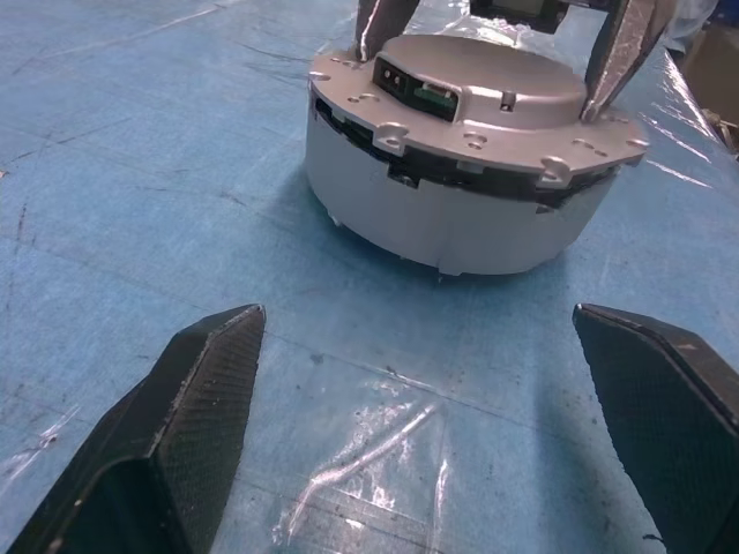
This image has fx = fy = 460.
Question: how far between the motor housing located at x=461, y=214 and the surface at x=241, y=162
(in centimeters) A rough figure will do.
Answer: 8 cm

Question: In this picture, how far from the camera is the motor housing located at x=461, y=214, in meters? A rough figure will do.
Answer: 0.11 m

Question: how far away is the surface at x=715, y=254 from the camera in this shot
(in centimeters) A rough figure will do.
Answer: 17 cm

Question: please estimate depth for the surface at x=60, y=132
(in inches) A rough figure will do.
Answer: 6 in

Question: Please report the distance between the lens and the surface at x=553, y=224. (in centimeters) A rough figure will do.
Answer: 11 cm

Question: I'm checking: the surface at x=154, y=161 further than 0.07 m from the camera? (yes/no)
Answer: Yes

